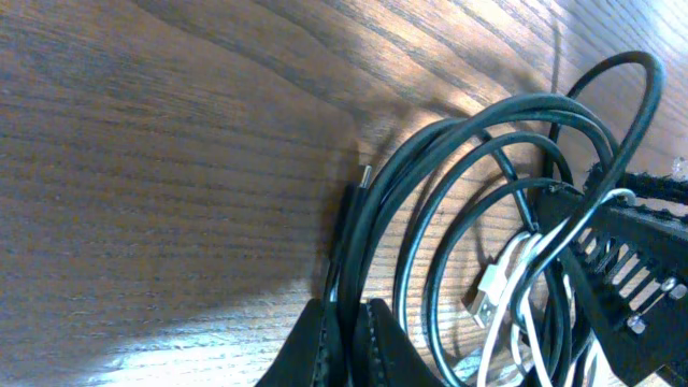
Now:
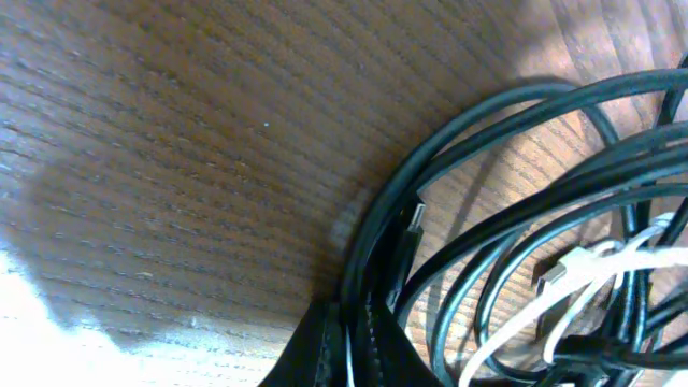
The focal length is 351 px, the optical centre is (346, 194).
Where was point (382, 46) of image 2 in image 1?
[76, 172]
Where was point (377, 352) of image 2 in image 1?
on the gripper
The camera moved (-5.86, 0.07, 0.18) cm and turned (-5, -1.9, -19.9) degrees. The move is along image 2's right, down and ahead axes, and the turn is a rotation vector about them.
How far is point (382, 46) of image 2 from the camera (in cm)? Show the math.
Same point in image 1: (76, 172)
Lens distortion: small
Without the rotation = (76, 172) rotated by (5, 1.9, 19.9) degrees = (117, 54)
Parallax in x = 117 - 382 = -265 px
Pixels from centre = 117 - 346 = -229 px
Depth = (focal length · move right - pixels from centre · move ahead) / parallax = (351 · (-5.86) - (-229) · 0.18) / (-265) = (-2056.86 - (-41.22)) / (-265) = -2015.64 / (-265) = 7.6 cm
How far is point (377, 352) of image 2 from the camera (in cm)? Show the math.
Same point in image 1: it moves with the camera, so can't triangulate
Estimated depth ≈ 6.3 cm
